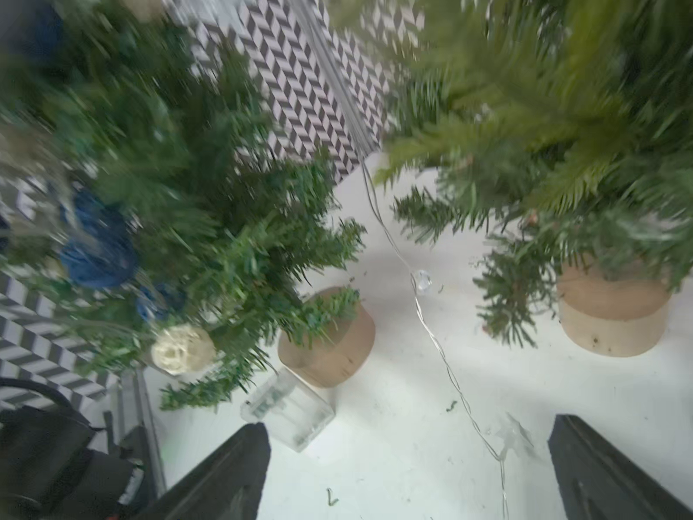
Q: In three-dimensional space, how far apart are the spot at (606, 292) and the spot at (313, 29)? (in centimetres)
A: 80 cm
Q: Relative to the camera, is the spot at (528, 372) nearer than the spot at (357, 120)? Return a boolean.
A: True
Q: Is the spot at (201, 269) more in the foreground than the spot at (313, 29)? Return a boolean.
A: True
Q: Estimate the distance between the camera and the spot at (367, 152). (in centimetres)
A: 86 cm
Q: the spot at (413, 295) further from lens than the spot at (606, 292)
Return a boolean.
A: True
